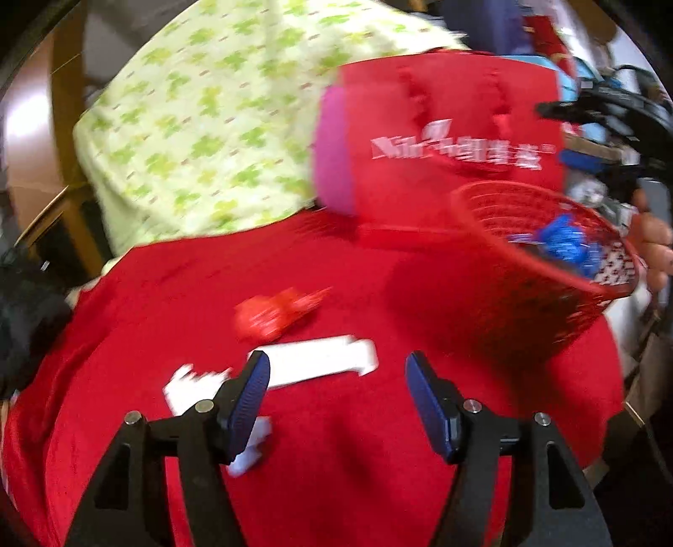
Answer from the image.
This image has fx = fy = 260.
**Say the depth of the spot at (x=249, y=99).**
Maybe 75.9 cm.

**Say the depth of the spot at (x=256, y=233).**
Maybe 68.6 cm.

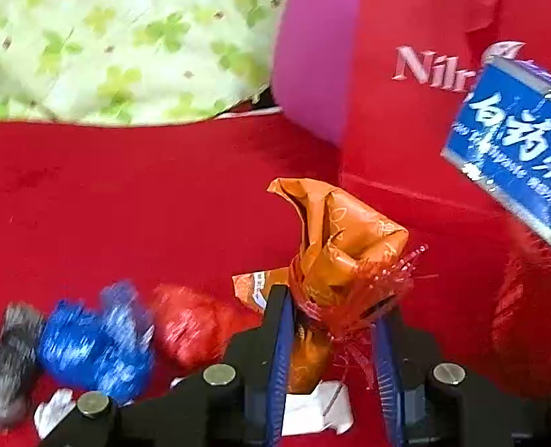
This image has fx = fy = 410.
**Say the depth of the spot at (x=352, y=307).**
Maybe 10.0 cm.

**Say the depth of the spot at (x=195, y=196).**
Maybe 51.7 cm.

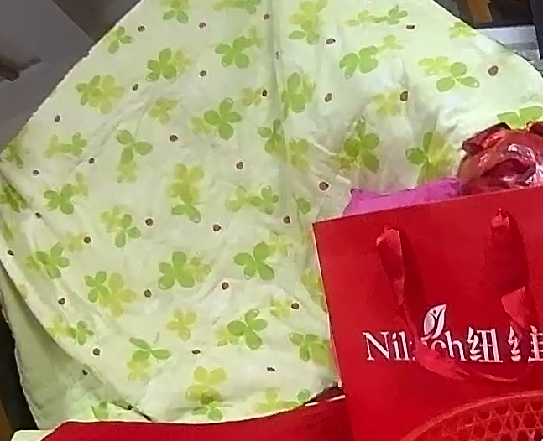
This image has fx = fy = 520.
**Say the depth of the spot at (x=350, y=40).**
Maybe 101.8 cm.

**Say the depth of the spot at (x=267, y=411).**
Maybe 105.3 cm.

